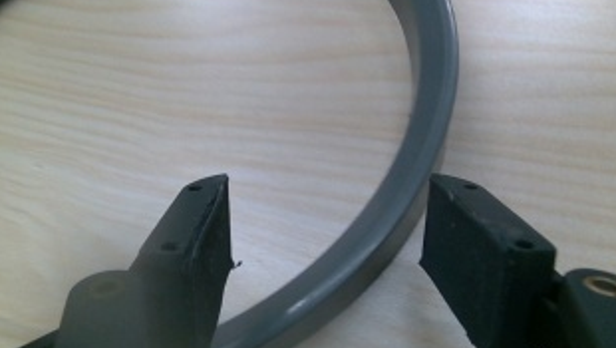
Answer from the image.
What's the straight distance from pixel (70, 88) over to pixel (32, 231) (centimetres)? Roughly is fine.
7cm.
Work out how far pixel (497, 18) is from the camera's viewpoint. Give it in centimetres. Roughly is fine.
18cm.
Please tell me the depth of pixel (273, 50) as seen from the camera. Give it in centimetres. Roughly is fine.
18cm.
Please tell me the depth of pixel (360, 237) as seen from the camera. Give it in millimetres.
110mm.
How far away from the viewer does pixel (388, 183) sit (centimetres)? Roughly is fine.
12cm.
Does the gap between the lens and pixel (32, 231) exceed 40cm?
No.
